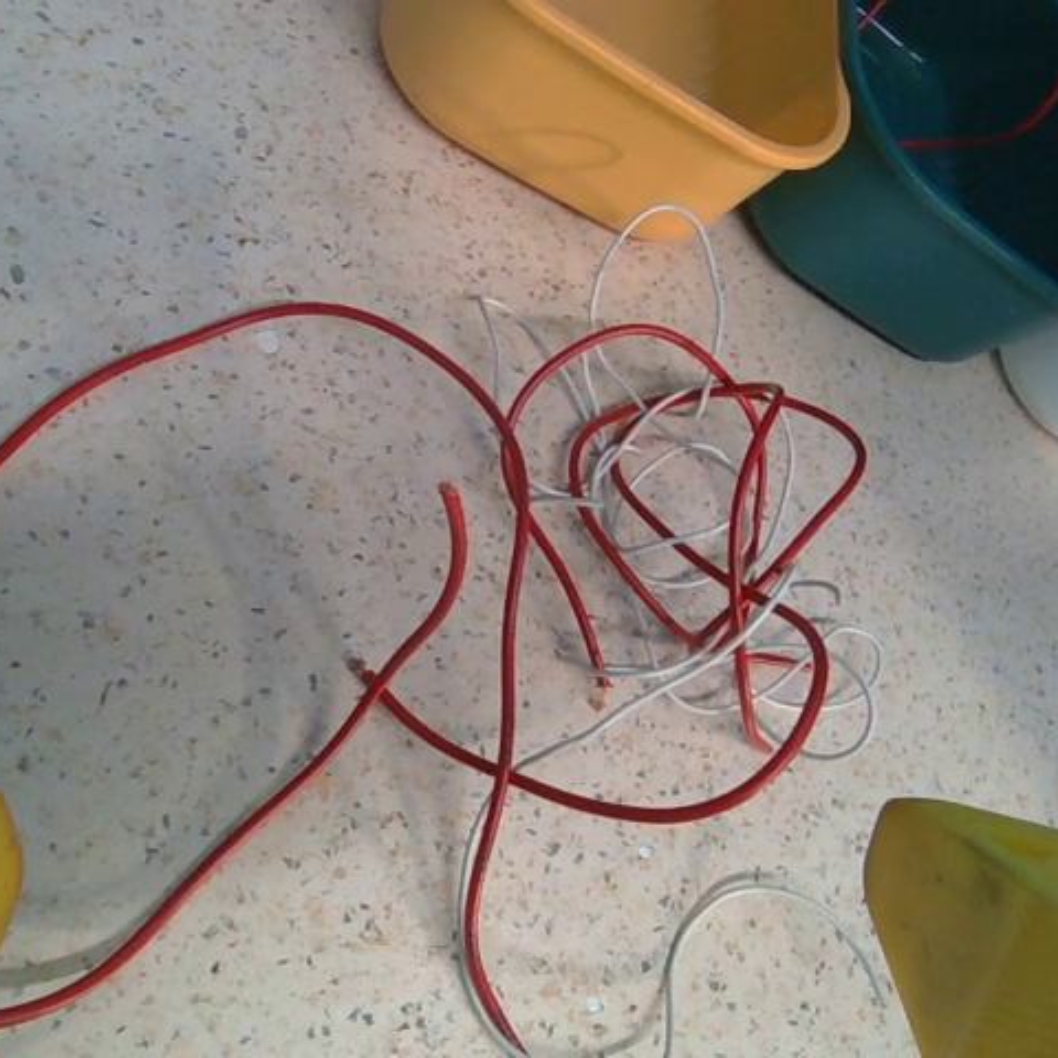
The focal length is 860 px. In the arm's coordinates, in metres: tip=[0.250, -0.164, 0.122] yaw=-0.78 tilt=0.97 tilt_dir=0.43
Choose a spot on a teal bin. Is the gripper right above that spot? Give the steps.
Teal bin: at (953, 252)
Going straight down, the gripper lands at: (204, 868)
Error right in the picture ≈ 0.227 m
Error up in the picture ≈ 0.209 m
Picture right, in the arm's axes = (cos(yaw), sin(yaw)) = (cos(-0.78), sin(-0.78)) = (0.711, -0.703)
Picture up, in the arm's axes = (-sin(yaw), cos(yaw)) = (0.703, 0.711)
Move = error right × picture right + error up × picture up = 0.227 × (0.711, -0.703) + 0.209 × (0.703, 0.711) = (0.308, -0.011) m
Goal = tip + move = (0.250, -0.164) + (0.308, -0.011) = (0.558, -0.175) m
Distance to move = √(0.308² + (-0.011)²) = 0.308 m
Lined up (within 0.02 m)? 0.308 ≥ 0.02, so no
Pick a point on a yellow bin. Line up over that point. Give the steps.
Yellow bin: at (620, 104)
Going straight down, the gripper lands at: (204, 868)
Error right in the picture ≈ 0.085 m
Error up in the picture ≈ 0.212 m
Picture right, in the arm's axes = (cos(yaw), sin(yaw)) = (cos(-0.78), sin(-0.78)) = (0.711, -0.703)
Picture up, in the arm's axes = (-sin(yaw), cos(yaw)) = (0.703, 0.711)
Move = error right × picture right + error up × picture up = 0.085 × (0.711, -0.703) + 0.212 × (0.703, 0.711) = (0.209, 0.091) m
Goal = tip + move = (0.250, -0.164) + (0.209, 0.091) = (0.459, -0.073) m
Distance to move = √(0.209² + 0.091²) = 0.228 m
Lined up already (within 0.02 m)? 0.228 ≥ 0.02, so no
